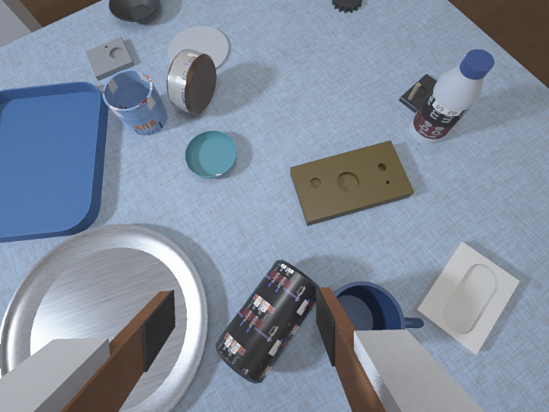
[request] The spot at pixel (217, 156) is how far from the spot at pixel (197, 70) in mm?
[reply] 119
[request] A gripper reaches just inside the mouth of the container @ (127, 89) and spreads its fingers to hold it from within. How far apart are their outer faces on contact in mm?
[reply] 63
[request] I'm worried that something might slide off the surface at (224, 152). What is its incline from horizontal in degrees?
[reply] 0
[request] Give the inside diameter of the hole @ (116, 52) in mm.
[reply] 24
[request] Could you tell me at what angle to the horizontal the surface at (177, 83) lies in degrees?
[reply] 43
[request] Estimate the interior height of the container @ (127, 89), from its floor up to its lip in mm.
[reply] 66
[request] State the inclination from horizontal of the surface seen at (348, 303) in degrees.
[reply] 0
